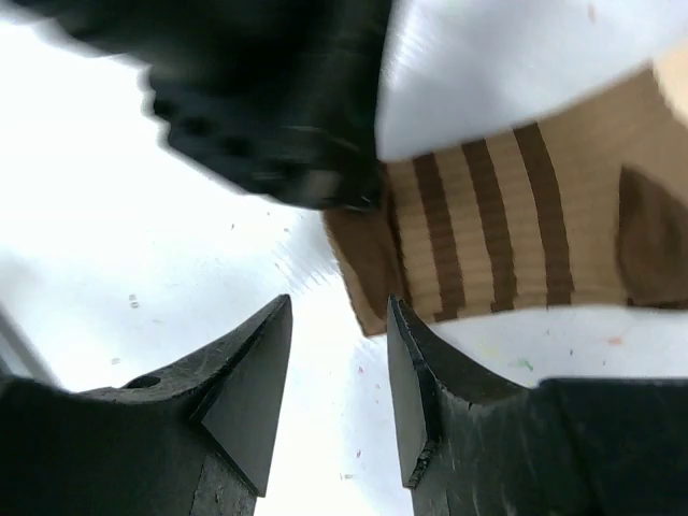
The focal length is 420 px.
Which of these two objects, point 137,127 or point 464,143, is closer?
point 464,143

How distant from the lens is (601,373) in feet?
0.61

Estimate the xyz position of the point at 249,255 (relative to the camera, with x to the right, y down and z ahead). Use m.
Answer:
(-0.058, 0.000, 0.239)

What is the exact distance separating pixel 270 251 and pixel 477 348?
0.12 metres

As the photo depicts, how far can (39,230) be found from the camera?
0.948 ft

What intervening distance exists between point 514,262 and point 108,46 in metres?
0.17

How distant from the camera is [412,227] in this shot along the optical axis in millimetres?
206

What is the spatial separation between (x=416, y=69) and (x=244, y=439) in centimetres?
19.0

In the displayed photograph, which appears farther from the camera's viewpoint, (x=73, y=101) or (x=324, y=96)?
(x=73, y=101)

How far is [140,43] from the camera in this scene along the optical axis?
9.1 centimetres

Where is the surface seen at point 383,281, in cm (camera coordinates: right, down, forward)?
(1.5, 1.2, 20.3)

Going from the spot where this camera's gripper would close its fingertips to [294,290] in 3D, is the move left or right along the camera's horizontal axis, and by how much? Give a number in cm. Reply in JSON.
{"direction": "left", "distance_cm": 2.7}

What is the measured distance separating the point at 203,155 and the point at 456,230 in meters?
0.12

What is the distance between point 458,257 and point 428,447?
0.463 feet

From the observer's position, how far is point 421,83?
0.21m

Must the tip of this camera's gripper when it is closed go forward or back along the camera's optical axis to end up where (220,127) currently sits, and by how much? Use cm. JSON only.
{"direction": "back", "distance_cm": 2.8}

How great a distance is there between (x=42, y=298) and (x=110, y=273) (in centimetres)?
6.2

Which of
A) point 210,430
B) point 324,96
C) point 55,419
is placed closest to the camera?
point 55,419

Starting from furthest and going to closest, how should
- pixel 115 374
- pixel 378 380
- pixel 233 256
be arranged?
1. pixel 115 374
2. pixel 233 256
3. pixel 378 380

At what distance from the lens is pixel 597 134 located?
0.609 feet

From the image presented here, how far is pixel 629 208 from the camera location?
6.89 inches

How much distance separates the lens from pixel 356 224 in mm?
199

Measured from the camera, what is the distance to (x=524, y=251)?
0.628 feet

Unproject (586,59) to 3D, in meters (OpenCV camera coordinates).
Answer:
(0.106, -0.089, 0.190)

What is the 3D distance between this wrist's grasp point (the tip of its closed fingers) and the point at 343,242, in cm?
5.3

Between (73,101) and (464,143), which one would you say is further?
(73,101)

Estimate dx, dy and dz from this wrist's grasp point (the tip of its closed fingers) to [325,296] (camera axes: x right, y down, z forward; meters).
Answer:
(-0.009, 0.003, 0.075)
